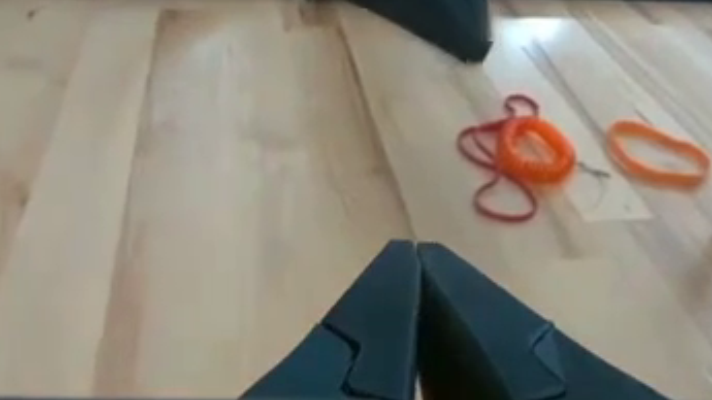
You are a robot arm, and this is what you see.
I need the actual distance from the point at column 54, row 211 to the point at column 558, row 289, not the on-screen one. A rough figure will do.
Approx. 24 cm

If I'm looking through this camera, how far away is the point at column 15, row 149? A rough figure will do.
Approx. 35 cm

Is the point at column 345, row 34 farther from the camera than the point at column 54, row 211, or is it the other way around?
The point at column 345, row 34

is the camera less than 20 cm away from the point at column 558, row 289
No

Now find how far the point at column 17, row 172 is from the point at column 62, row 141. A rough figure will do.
Approx. 3 cm

